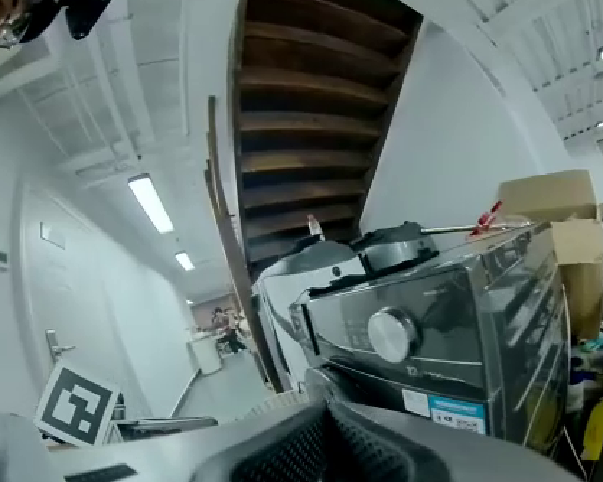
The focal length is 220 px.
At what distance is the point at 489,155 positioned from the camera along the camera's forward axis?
1.22 m

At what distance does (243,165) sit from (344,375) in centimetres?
154.5

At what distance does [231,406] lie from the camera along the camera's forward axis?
1.96 metres

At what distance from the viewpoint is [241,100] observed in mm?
1377

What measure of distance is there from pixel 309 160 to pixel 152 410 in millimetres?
2789

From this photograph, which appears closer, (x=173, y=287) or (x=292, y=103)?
(x=292, y=103)

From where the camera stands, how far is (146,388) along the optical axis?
1.69 metres

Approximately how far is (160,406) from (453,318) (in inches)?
114.92

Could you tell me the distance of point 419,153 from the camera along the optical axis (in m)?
1.70

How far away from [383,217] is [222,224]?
5.222 ft

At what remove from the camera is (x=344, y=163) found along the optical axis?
6.407 ft

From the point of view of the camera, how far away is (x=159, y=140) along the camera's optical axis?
1.85 meters

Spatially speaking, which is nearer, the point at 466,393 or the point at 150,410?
the point at 466,393

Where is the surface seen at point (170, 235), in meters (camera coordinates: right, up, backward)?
(-2.340, 0.171, -3.737)

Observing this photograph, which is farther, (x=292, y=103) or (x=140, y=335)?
(x=140, y=335)

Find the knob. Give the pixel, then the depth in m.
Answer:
(390,335), 0.224 m

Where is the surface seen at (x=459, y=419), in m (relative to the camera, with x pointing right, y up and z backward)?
(0.172, -0.185, -0.148)

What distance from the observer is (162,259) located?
13.778 feet
